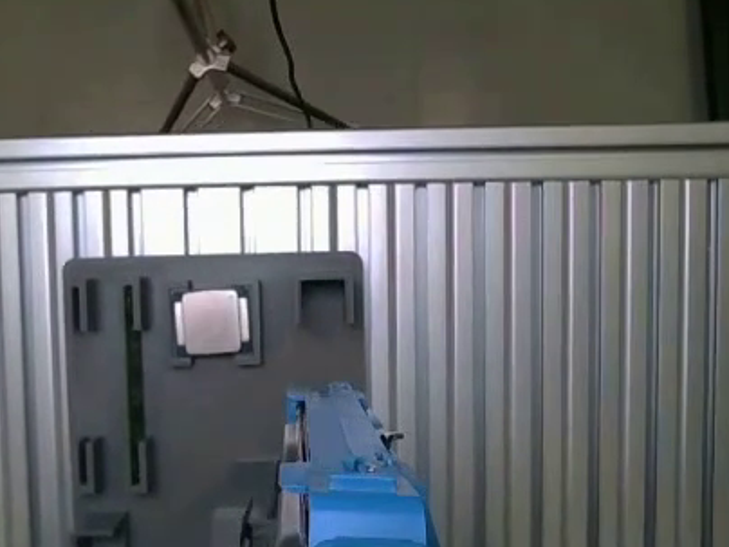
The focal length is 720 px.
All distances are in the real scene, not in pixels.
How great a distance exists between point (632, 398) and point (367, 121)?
90.6 centimetres

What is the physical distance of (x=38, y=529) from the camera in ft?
1.535

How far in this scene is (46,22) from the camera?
128.0 cm

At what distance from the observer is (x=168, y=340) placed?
47.1 centimetres

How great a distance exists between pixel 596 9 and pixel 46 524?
1.279 meters

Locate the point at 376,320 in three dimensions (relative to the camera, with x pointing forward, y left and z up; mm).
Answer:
(497, -7, -33)

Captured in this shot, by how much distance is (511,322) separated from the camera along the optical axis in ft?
1.659

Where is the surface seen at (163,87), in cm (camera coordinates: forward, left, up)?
(129.3, 36.6, 33.7)

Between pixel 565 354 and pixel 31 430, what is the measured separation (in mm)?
376

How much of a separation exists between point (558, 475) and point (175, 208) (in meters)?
0.322

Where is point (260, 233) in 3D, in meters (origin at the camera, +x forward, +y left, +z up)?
(0.491, 0.072, 0.027)

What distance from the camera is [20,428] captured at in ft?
1.542

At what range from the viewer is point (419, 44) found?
133.9cm

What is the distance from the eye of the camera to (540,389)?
505mm

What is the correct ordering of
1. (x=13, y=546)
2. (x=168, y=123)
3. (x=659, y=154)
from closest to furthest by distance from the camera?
(x=13, y=546), (x=659, y=154), (x=168, y=123)

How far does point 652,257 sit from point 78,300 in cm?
39.1

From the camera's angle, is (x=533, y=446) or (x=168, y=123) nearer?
(x=533, y=446)

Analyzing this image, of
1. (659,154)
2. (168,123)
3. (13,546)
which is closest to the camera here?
(13,546)

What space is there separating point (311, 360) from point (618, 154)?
25.5cm

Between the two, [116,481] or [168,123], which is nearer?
[116,481]

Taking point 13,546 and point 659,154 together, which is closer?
point 13,546

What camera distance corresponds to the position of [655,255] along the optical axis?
519mm

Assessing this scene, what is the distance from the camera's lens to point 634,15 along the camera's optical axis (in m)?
1.377
